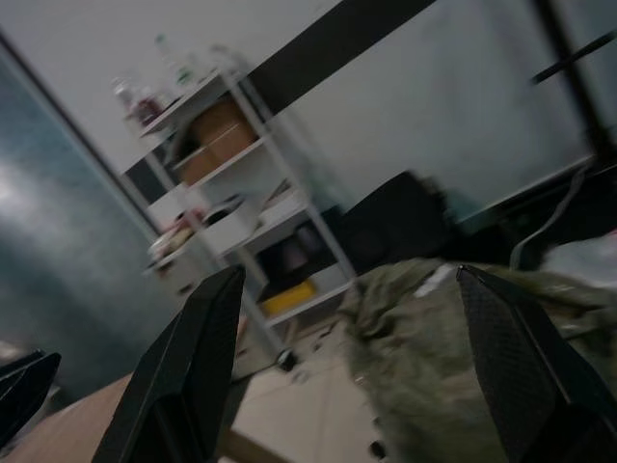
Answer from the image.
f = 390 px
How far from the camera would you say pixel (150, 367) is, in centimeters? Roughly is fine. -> 7 centimeters from the camera.
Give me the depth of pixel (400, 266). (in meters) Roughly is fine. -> Roughly 0.97 meters.
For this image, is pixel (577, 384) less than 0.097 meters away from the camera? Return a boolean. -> True
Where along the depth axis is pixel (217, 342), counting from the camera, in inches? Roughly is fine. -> The camera is 3 inches from pixel (217, 342).
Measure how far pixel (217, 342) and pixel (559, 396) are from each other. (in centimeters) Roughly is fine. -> 6 centimeters
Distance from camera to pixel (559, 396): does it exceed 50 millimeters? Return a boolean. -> True
